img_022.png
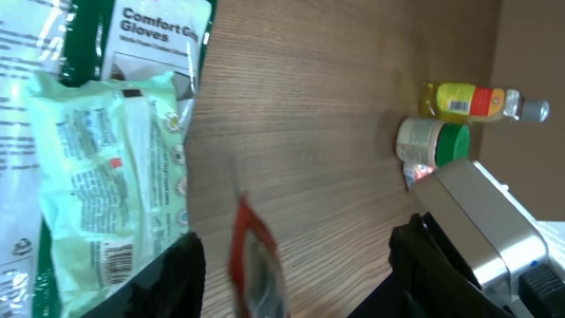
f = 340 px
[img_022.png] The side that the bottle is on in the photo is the right.
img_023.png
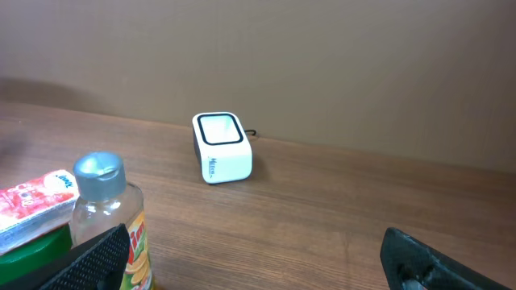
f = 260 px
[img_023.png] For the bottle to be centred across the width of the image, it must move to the right.
